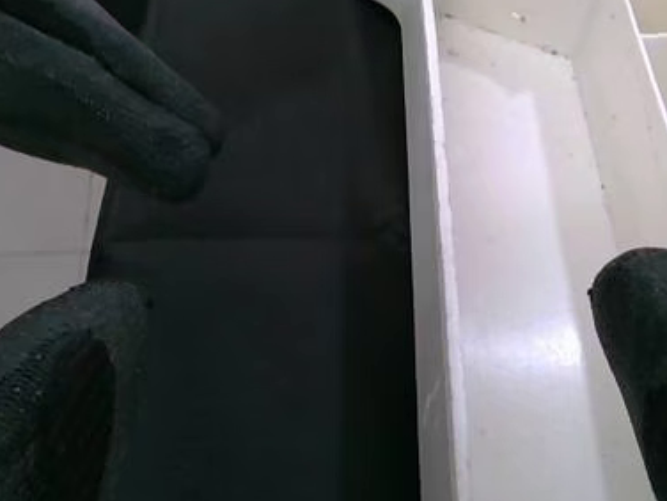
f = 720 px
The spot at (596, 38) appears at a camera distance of two hundred forty-five millimetres.
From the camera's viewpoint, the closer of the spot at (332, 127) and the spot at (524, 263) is the spot at (524, 263).
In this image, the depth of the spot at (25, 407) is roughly sixty-seven millimetres.
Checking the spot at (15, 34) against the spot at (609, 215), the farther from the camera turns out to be the spot at (609, 215).
